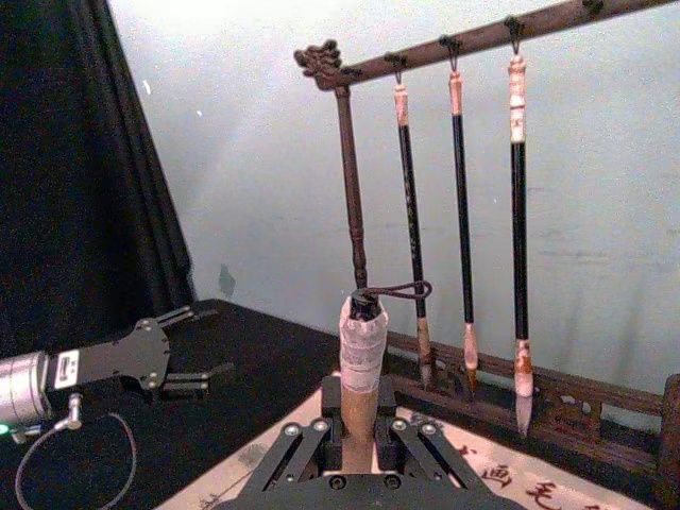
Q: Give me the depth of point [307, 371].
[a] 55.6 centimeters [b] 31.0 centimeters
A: a
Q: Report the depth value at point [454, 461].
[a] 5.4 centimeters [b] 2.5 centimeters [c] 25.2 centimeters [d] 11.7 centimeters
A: d
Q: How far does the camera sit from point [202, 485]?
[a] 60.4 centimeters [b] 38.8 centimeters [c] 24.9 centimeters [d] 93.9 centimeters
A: b
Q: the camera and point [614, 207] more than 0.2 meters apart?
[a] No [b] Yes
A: b
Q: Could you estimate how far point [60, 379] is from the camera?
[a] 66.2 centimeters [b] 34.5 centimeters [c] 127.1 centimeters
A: b
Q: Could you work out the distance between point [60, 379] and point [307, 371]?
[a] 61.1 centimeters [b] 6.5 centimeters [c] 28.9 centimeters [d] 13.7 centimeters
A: c
